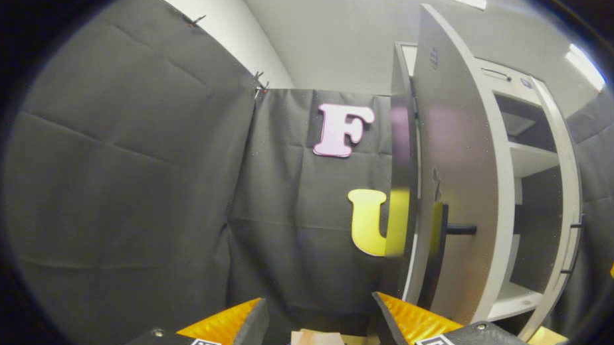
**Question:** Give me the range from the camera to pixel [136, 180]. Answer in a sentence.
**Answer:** Pixel [136, 180] sits 47 centimeters from the camera.

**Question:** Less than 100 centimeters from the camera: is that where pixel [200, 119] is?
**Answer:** Yes

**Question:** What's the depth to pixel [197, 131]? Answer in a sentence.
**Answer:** Pixel [197, 131] lies at roughly 72 centimeters from the camera.

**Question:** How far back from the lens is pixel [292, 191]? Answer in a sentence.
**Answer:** Looking through the camera, pixel [292, 191] is about 86 centimeters away.

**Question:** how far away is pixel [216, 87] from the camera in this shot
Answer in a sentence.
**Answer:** In this image, the depth of pixel [216, 87] is roughly 82 centimeters.

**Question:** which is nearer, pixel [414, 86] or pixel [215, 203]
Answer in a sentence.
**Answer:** Comparing pixel [414, 86] with pixel [215, 203], the nearer to the camera is pixel [414, 86].

